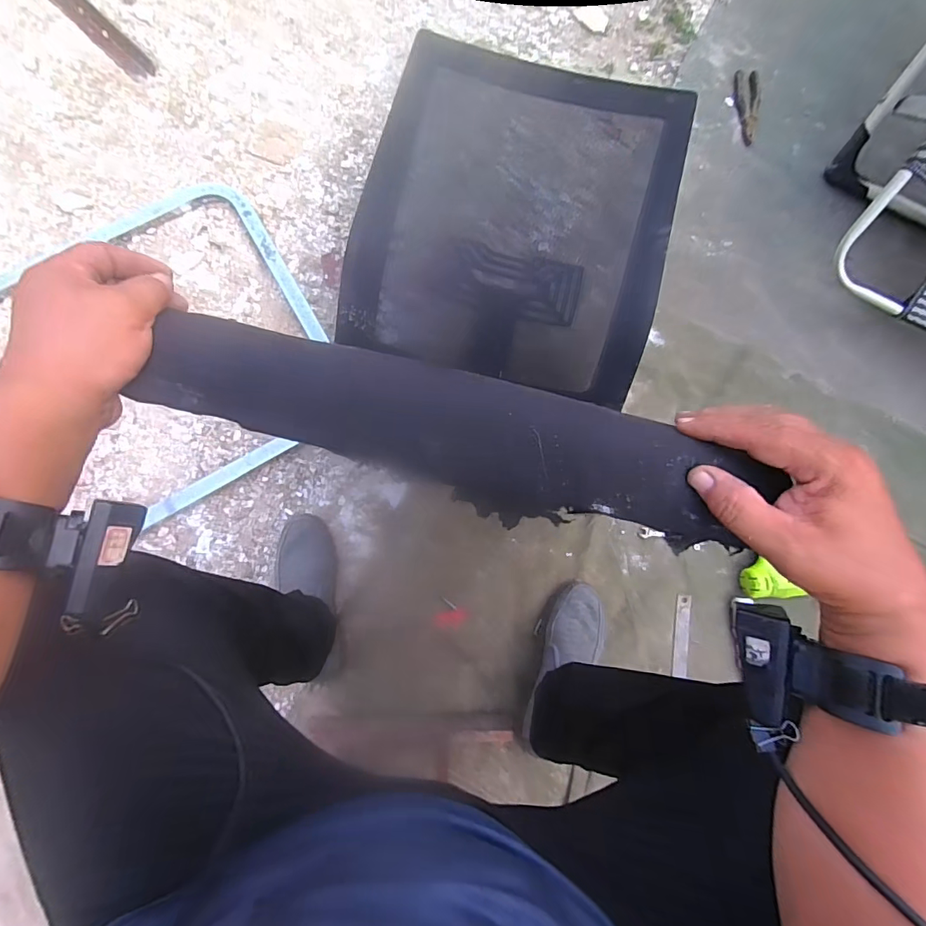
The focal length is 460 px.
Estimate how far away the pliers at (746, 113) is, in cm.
93.0
